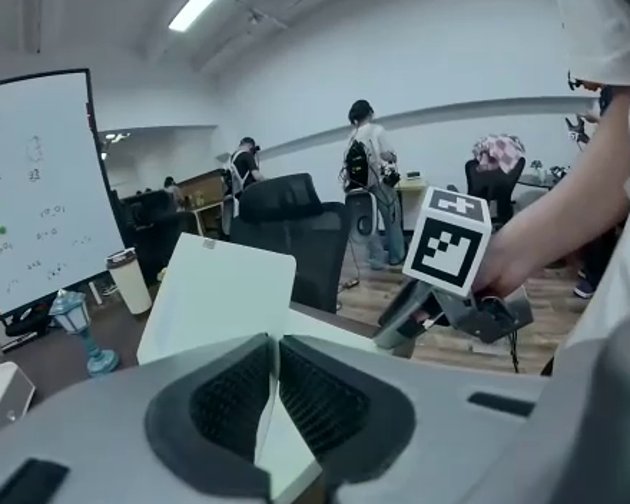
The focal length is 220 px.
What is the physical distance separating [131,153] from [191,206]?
1.727 meters

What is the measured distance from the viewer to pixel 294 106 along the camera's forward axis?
2.595m

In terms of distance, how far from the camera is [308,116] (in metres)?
2.588

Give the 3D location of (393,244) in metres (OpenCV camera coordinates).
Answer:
(0.786, -0.072, 2.185)

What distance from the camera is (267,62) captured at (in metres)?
2.396

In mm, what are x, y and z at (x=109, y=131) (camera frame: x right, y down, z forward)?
(-2591, -1556, 1733)

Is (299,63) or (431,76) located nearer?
(431,76)

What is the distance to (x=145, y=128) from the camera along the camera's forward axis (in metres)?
2.142

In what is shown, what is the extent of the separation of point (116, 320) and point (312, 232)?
708 mm

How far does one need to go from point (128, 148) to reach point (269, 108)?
294.9cm

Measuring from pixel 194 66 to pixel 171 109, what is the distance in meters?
1.013

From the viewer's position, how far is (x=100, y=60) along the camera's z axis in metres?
1.277

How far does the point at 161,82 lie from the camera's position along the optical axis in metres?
2.126

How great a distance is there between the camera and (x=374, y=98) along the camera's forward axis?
2.163 metres

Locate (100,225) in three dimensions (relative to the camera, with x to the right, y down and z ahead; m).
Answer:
(-0.834, -0.089, 0.591)

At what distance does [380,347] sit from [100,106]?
3.571 m

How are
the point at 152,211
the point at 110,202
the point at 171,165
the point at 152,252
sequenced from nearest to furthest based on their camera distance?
the point at 110,202 → the point at 152,211 → the point at 152,252 → the point at 171,165

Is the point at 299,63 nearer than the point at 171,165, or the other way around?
the point at 299,63

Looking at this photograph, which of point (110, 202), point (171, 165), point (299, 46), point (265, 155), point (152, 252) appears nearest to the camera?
point (110, 202)

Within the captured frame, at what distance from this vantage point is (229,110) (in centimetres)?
303.0

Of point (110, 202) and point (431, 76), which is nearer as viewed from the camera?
point (110, 202)

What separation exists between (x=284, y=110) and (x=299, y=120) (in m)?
0.302

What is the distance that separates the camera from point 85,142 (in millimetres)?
477
